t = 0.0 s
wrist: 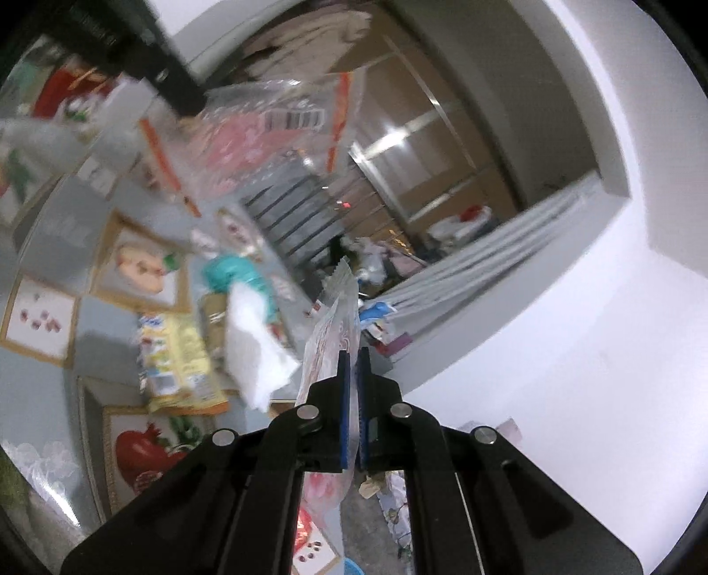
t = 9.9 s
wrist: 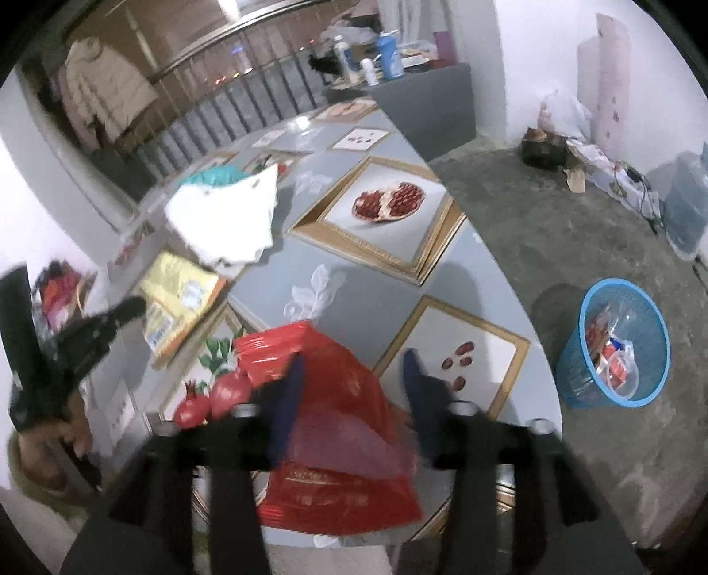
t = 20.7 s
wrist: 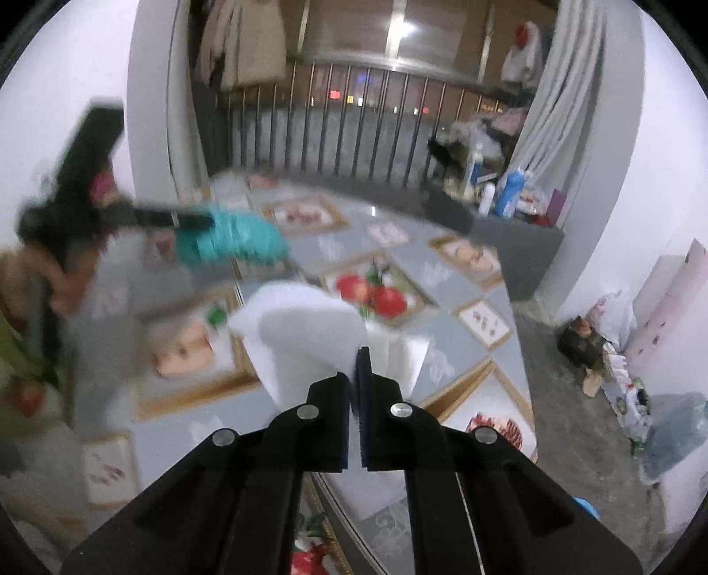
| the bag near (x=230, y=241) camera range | 0.2 m |
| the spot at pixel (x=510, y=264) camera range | 1.0 m |
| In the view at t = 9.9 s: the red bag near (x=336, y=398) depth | 0.1 m |
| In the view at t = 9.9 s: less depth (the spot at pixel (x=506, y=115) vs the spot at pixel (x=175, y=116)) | the spot at pixel (x=506, y=115) |
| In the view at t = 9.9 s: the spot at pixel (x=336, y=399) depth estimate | 0.1 m |
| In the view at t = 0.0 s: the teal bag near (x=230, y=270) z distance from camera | 0.3 m |
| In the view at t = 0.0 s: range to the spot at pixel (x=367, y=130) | 2.2 m |
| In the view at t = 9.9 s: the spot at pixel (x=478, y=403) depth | 0.1 m |
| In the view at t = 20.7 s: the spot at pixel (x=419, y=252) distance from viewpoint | 0.4 m |
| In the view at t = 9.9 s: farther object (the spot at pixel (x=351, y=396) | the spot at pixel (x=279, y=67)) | the spot at pixel (x=279, y=67) |
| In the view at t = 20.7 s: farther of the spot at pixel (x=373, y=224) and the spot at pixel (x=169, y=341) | the spot at pixel (x=373, y=224) |
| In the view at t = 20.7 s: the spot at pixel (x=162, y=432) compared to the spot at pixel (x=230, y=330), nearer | the spot at pixel (x=162, y=432) |
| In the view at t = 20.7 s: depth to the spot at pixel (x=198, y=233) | 0.2 m |
